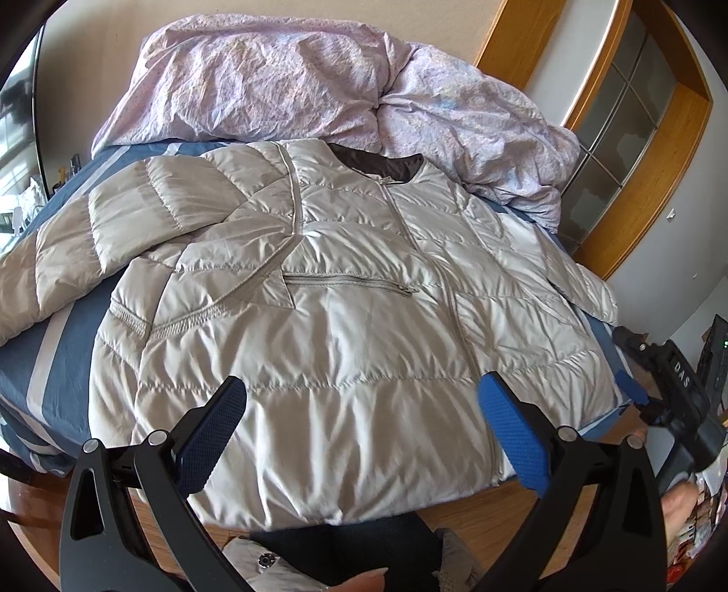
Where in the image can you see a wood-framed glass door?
(637, 137)

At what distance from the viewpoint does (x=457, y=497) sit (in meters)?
0.157

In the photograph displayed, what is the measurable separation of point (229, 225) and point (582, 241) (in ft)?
6.339

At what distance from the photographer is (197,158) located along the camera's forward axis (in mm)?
325

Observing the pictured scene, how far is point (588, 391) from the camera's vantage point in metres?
0.243

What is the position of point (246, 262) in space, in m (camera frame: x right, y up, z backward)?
(-0.099, 0.029, -0.223)

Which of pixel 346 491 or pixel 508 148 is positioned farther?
pixel 508 148

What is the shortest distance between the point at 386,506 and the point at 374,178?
1.526ft

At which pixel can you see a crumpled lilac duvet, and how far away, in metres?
[319,87], 0.403 metres

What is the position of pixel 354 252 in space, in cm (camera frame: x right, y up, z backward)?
(-0.8, 4.1, -26.6)

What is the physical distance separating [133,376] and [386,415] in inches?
6.88

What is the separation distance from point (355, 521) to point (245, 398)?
0.103 m

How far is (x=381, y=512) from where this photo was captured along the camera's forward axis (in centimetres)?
13.2

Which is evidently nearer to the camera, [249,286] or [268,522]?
[268,522]

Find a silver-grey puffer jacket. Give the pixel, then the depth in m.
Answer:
[346, 292], 0.233 m

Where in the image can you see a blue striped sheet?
(59, 360)

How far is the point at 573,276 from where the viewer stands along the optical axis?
487 millimetres

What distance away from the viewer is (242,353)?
6.70 inches

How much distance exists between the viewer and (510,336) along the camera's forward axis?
28.3 cm

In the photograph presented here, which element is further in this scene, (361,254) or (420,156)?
(420,156)

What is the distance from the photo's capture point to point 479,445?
18.3 centimetres
